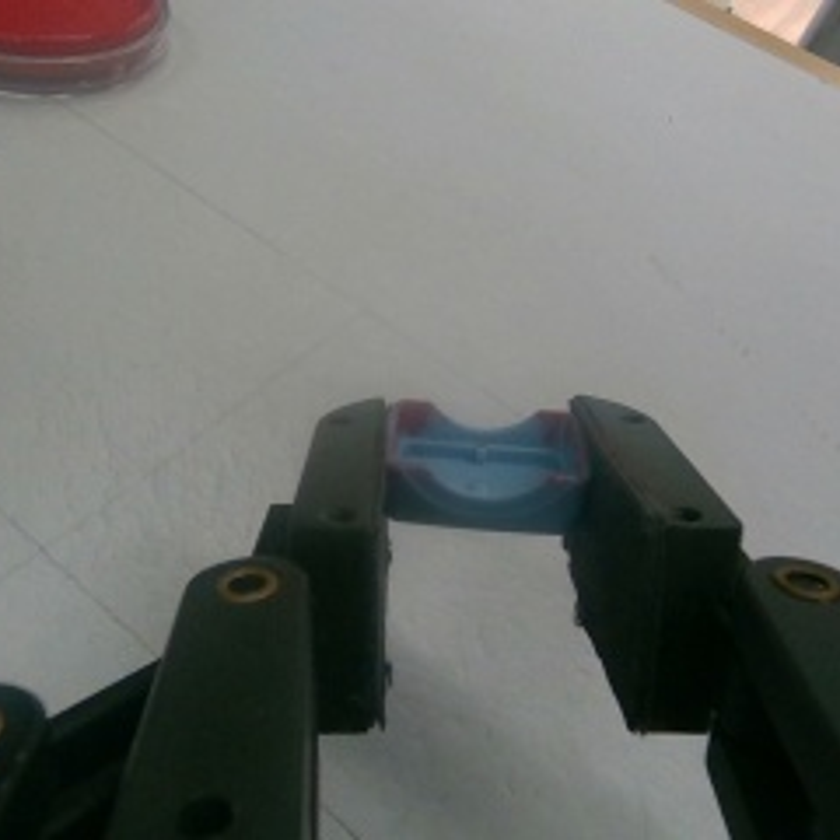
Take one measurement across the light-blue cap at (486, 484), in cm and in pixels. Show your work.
True size ≈ 1.1 cm
Edges: (484, 527), (489, 429)
Apparent size = √((489 - 484)² + (527 - 429)²) = 98 px
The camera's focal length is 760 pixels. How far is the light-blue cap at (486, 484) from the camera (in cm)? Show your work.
Depth = focal length × true size / apparent size = 760 × 1.1 / 98 = 8.5 cm
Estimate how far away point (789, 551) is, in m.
0.168
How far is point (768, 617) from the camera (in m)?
0.061
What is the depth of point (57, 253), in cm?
17.6
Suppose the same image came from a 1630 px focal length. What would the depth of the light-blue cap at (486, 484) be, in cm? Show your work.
Depth = focal length × true size / apparent size = 1630 × 1.1 / 98 = 18.3 cm
